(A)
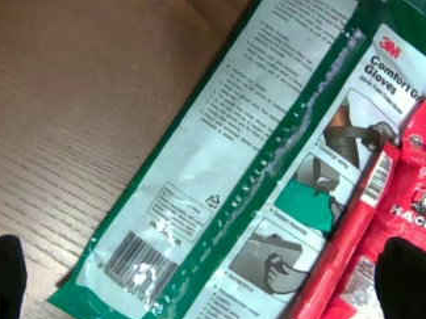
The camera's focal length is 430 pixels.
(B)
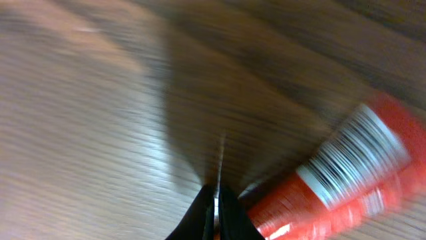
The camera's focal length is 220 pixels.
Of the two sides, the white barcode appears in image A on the left.
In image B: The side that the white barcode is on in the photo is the right.
